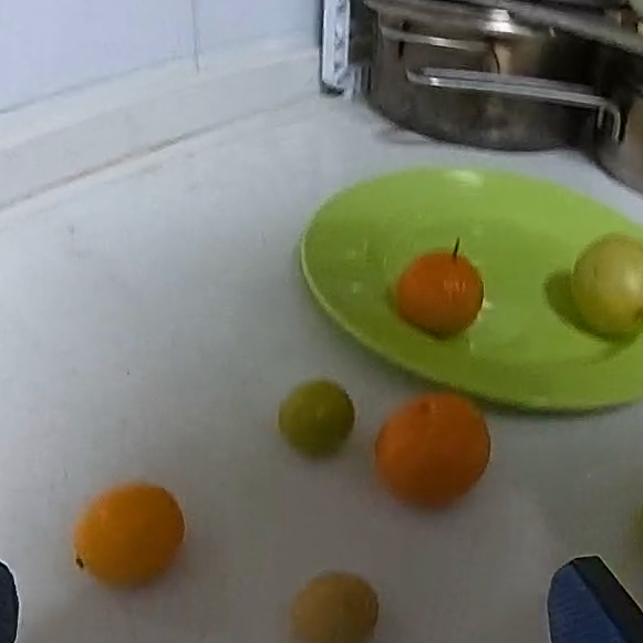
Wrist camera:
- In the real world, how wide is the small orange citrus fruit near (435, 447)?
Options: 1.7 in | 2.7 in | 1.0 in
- 1.7 in
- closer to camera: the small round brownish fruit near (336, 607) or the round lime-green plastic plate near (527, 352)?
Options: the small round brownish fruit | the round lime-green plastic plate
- the small round brownish fruit
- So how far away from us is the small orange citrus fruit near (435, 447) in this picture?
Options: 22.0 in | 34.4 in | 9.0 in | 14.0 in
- 9.0 in
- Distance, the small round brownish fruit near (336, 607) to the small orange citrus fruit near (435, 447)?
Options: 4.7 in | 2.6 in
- 2.6 in
